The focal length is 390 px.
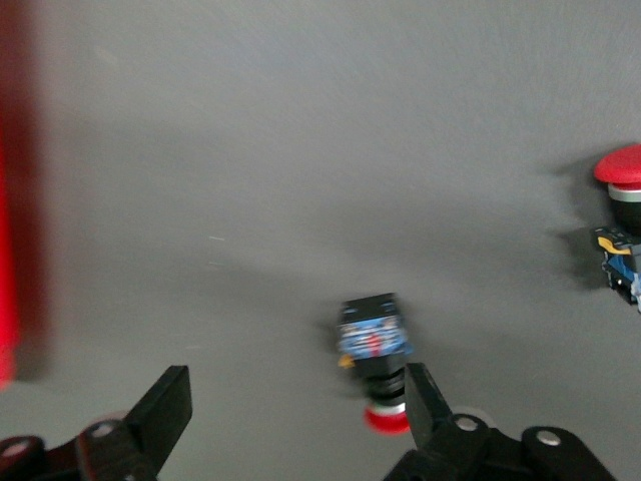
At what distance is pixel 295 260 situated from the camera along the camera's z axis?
243 mm

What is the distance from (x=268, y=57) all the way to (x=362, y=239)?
0.113 m

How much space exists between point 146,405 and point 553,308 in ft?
0.723

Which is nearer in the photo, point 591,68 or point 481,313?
point 591,68

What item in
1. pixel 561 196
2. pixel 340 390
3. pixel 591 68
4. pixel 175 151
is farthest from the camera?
pixel 340 390

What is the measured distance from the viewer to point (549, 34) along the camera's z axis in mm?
184

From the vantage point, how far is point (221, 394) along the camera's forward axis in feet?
0.945

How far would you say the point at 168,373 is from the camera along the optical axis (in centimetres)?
14.2

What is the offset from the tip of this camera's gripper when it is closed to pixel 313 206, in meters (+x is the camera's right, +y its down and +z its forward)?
(0.005, -0.085, 0.066)

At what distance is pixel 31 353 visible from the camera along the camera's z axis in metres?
0.302

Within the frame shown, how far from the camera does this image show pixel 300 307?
254 millimetres

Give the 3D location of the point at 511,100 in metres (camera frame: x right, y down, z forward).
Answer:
(0.095, -0.073, 0.196)

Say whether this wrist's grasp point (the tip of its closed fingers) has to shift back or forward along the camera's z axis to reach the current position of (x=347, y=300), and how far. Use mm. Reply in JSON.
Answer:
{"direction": "forward", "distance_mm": 83}

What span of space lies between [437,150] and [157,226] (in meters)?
0.177

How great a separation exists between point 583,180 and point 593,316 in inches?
3.24

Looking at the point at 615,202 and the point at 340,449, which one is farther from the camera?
the point at 340,449

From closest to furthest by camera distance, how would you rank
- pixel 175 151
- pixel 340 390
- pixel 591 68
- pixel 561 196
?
1. pixel 591 68
2. pixel 561 196
3. pixel 175 151
4. pixel 340 390

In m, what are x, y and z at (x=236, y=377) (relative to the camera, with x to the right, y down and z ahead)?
(-0.063, 0.096, 0.281)

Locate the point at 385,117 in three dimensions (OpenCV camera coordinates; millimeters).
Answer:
(33, -68, 207)

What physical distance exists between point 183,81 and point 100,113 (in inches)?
2.26

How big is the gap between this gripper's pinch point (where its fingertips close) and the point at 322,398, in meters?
0.122

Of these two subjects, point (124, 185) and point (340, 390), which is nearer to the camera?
point (124, 185)

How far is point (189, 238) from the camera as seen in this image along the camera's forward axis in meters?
0.249

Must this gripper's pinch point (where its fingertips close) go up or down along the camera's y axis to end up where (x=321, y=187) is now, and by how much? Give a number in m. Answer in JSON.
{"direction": "up", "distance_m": 0.095}

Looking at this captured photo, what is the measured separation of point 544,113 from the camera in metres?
0.196

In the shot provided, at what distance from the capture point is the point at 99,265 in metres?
0.266

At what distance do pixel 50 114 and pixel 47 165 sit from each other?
0.107ft
